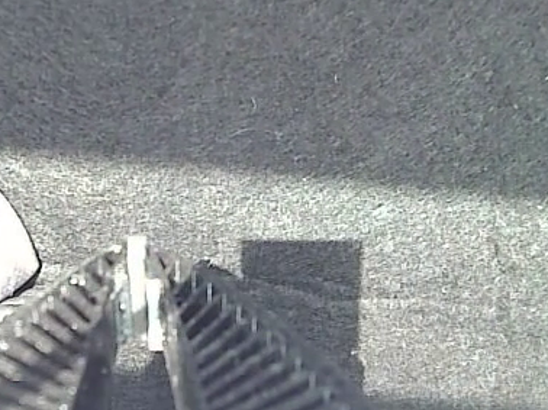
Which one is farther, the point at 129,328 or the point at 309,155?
the point at 309,155

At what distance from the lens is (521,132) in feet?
0.644

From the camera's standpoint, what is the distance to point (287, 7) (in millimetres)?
175

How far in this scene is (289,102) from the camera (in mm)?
183

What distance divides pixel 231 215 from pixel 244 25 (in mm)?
53

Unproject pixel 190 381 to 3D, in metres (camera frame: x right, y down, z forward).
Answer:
(-0.012, 0.026, 0.099)

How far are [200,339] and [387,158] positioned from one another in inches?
4.04

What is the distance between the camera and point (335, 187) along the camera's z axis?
0.632ft

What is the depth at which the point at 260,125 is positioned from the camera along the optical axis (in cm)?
18.3

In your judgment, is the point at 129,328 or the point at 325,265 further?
the point at 325,265

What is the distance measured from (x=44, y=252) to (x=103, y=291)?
0.079 metres

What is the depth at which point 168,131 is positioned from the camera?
0.180m

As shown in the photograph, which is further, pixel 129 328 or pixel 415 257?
pixel 415 257

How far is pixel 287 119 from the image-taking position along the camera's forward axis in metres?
0.184

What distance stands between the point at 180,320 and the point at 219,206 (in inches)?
3.08

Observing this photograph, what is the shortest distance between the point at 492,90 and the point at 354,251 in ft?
0.195

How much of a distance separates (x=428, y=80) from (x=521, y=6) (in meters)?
0.031

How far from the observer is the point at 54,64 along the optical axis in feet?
0.559

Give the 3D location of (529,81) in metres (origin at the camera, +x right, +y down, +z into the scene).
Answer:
(0.071, -0.035, 0.192)

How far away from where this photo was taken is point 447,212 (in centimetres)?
20.1

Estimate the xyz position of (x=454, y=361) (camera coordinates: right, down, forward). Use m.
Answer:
(0.056, 0.049, 0.219)
